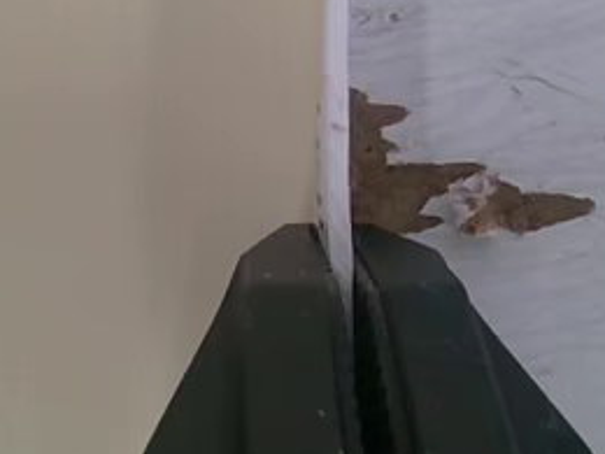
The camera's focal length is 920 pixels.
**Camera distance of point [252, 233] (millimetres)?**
I'd estimate 112 mm.

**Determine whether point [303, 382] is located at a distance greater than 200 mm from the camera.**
nope

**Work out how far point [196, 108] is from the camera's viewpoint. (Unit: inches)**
The depth is 4.4 in.

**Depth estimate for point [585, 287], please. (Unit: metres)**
It's roughly 0.118 m from the lens.

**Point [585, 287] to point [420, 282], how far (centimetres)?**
Somewhere around 4.6 cm.

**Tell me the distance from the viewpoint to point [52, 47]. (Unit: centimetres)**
It's about 11.1 cm away.

